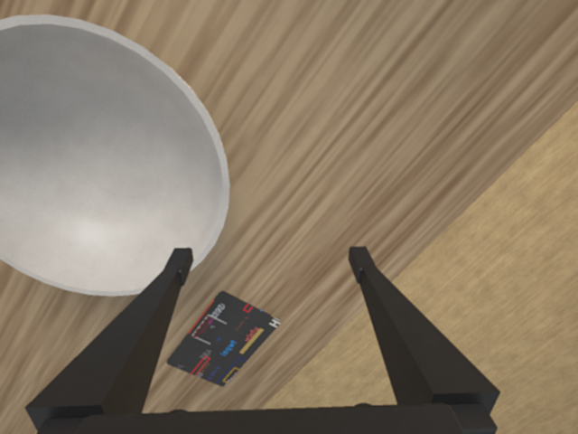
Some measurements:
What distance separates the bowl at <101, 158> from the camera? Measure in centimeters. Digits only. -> 18.3
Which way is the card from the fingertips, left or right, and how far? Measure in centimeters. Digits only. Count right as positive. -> -4.0
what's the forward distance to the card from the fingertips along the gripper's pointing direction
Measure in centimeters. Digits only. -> 7.0
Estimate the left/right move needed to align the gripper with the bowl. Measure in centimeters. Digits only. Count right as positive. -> -9.6
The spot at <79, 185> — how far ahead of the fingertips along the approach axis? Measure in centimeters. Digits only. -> 6.9
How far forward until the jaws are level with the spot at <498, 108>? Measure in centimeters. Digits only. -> 7.7
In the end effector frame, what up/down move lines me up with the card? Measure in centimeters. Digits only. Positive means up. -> -12.3
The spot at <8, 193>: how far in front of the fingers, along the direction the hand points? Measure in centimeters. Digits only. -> 4.9
